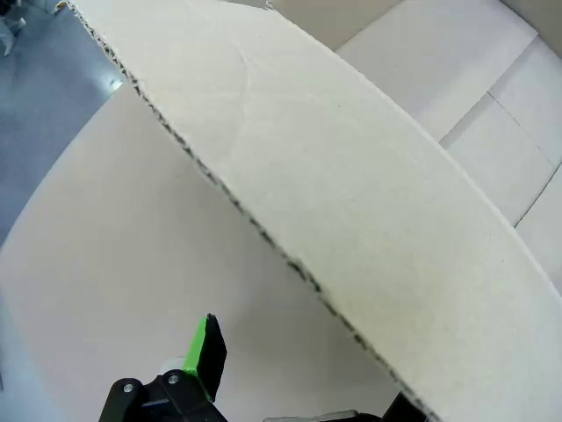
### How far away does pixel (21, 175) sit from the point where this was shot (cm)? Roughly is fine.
about 153 cm

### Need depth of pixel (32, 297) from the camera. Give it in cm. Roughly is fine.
about 31 cm

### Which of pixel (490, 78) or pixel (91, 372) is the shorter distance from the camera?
pixel (490, 78)

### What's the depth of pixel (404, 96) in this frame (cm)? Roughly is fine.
about 24 cm

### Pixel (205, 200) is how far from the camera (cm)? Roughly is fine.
about 27 cm

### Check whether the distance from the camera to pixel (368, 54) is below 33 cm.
yes

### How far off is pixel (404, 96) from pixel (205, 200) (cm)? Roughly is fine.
about 19 cm

